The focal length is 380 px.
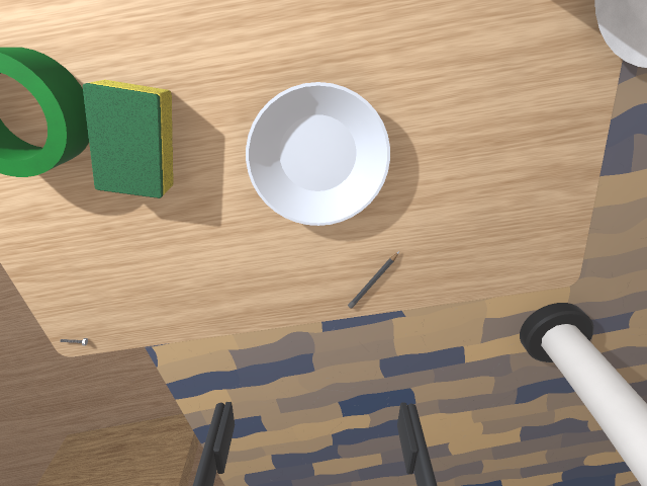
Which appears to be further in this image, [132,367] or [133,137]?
[132,367]

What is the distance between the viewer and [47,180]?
1.338 feet

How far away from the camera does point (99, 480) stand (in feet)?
5.407

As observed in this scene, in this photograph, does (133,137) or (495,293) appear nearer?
(133,137)

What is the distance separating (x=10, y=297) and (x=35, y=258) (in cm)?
142.4

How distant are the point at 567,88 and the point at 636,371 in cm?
45.6

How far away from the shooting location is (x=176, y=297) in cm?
48.3

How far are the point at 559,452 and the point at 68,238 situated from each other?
0.821m

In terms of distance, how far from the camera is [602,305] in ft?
1.686

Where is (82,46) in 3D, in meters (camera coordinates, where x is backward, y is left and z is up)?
(-0.351, 0.221, 0.180)

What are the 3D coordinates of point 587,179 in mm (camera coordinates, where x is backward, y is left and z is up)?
(-429, -296, 71)

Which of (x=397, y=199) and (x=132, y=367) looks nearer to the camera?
(x=397, y=199)

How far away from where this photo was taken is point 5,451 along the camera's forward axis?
1.958 metres

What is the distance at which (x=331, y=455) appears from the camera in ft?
2.107

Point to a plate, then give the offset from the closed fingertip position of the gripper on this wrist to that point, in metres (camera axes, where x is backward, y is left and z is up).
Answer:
(317, 153), offset (-0.272, 0.003, 0.151)

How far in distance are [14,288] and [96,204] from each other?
147.2 centimetres

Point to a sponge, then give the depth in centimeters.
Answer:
(129, 138), 35.2 centimeters

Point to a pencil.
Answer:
(372, 280)

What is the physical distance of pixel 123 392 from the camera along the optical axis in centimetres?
179.5

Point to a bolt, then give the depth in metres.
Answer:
(76, 341), 0.502 metres

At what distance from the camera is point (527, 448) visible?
0.653 m
